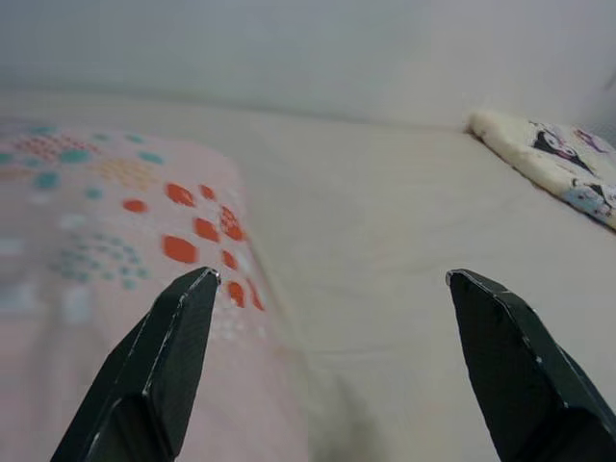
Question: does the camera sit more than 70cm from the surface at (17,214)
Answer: No

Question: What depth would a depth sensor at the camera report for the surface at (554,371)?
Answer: 7.0cm from the camera.

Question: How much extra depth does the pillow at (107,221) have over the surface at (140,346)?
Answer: It's 24.8cm farther away.

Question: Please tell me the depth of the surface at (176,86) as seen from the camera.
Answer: 84.4cm from the camera.

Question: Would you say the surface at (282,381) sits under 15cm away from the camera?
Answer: No

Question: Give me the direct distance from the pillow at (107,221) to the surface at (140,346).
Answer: I get 28.4cm.

